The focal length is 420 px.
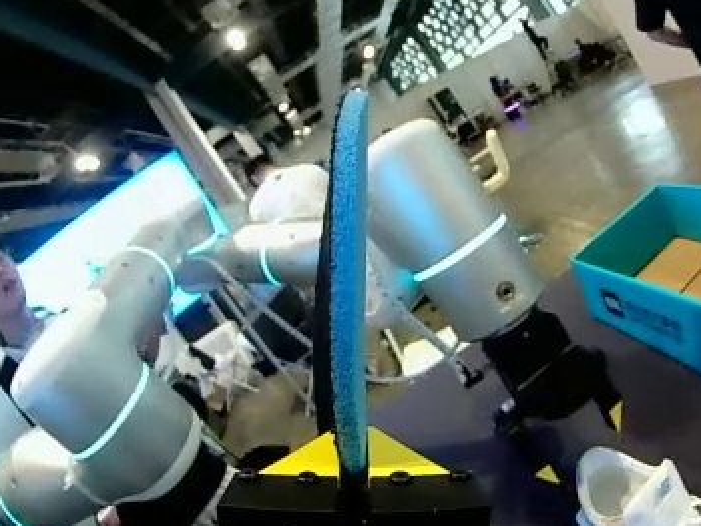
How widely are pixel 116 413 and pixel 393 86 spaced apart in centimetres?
802.6

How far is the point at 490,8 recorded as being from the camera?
258.06 inches

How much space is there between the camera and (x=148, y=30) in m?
4.944

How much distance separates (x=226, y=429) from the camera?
370.0cm

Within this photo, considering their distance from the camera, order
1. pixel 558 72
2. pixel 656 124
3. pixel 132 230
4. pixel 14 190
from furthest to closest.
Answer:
pixel 558 72 > pixel 14 190 > pixel 656 124 > pixel 132 230

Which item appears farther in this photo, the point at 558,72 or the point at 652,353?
the point at 558,72

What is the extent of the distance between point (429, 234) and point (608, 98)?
6.581 metres

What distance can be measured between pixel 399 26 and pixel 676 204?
8049mm

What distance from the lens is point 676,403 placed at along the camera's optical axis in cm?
44.4

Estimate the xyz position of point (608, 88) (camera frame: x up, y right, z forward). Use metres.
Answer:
(2.882, 4.174, 5.473)

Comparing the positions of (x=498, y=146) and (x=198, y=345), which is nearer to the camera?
(x=498, y=146)

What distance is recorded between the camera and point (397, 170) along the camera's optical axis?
1.067 feet

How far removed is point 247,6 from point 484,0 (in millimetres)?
4340

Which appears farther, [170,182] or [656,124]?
[656,124]

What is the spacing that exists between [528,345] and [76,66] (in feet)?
20.520

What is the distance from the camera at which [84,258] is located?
1601mm

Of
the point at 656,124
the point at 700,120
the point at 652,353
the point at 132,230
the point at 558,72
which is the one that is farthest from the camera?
the point at 558,72

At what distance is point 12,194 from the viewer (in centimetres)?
474.7

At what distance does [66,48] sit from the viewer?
376.4cm

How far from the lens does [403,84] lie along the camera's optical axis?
751.9cm

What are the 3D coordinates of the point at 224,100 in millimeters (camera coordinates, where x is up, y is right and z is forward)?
(3105, -2410, 7336)

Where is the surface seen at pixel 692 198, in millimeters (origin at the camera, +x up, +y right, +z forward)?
(135, 675, 621)

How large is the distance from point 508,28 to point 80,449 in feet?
27.696
